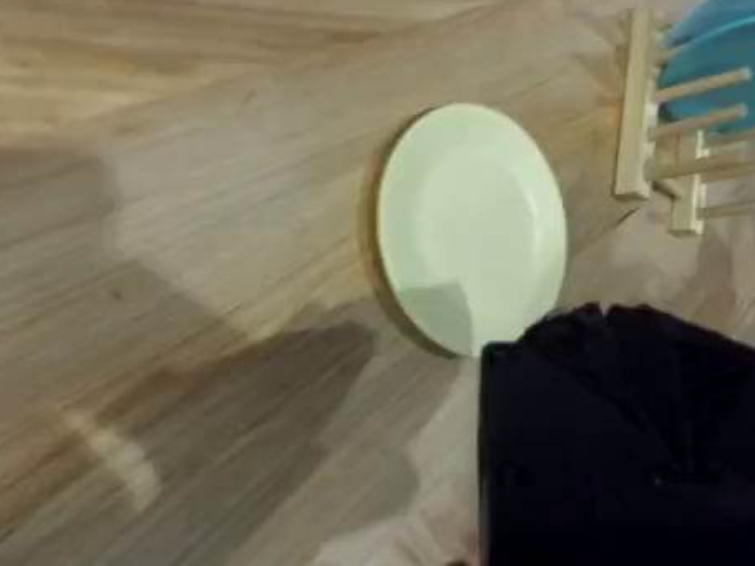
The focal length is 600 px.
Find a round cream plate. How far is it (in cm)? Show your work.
Position in the image: (472, 214)
Endpoints: (472, 105), (472, 354)
Apparent span = 354 − 105 = 249 px
Actual span ≈ 11.1 cm
Distance from the camera = focal length × actual span / apparent span = 600 × 11.1 / 249 = 26.7 cm
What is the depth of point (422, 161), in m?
0.254
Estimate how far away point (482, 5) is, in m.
0.291
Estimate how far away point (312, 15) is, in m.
0.229
